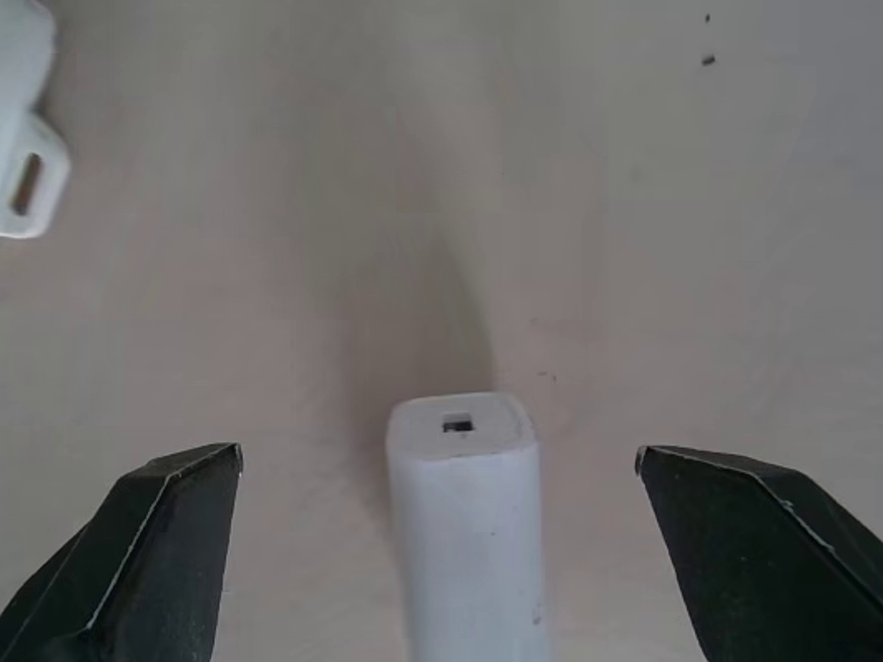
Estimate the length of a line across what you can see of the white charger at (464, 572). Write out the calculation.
True span ~ 2.3 cm
Edge pixels: (400, 578), (541, 566)
Apparent span = sqrt((541 - 400)**2 + (578 - 566)**2) = 142 px
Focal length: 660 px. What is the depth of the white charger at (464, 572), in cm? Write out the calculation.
Depth = focal length * true span / apparent span = 660 * 2.3 / 142 = 10.7 cm
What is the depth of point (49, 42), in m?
0.117
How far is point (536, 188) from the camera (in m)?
0.122
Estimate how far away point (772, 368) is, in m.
0.127
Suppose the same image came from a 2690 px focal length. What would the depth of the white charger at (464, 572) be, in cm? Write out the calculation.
Depth = focal length * true span / apparent span = 2690 * 2.3 / 142 = 43.6 cm
